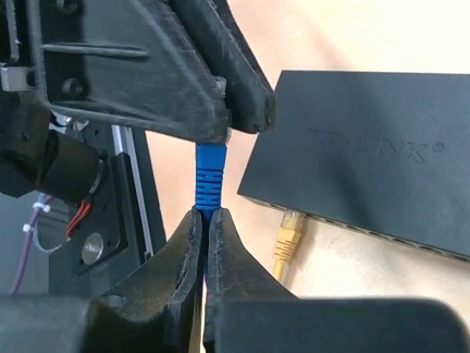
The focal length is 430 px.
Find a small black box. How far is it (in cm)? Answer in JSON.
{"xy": [405, 157], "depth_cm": 24.2}
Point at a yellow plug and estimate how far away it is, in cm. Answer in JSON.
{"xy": [292, 224], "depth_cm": 28.4}
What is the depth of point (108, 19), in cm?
14.1
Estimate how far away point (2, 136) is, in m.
0.334
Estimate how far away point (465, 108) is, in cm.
23.0
